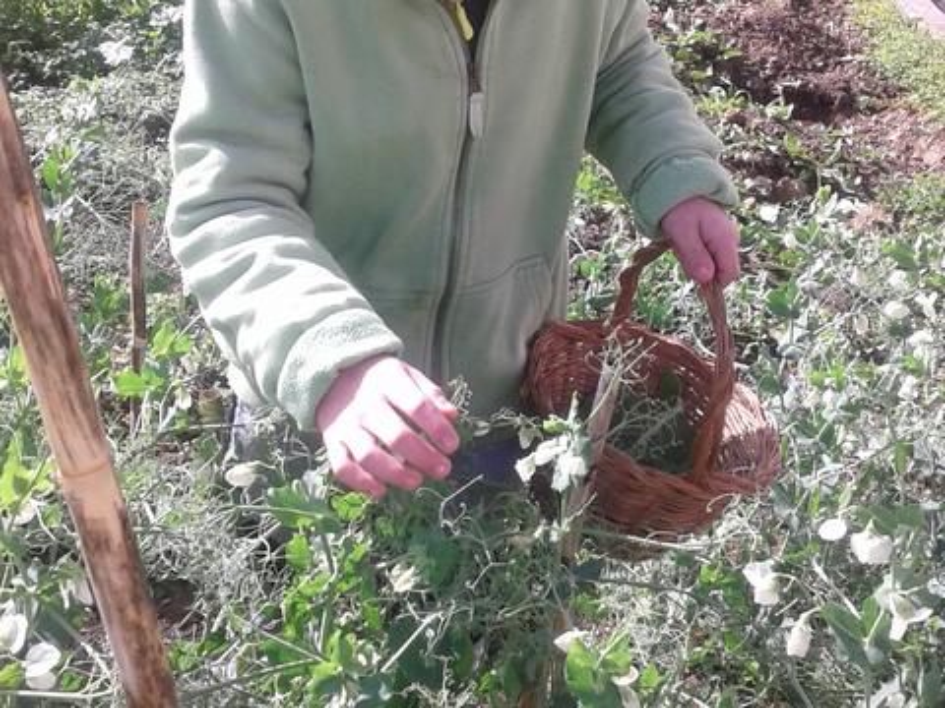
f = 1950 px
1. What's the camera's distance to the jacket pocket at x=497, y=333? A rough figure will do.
Approximately 8 ft
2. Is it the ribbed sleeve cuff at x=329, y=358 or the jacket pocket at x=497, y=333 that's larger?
The jacket pocket
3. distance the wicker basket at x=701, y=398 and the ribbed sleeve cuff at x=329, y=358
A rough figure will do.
Approximately 2 ft
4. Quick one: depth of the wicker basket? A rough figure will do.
Approximately 8 ft
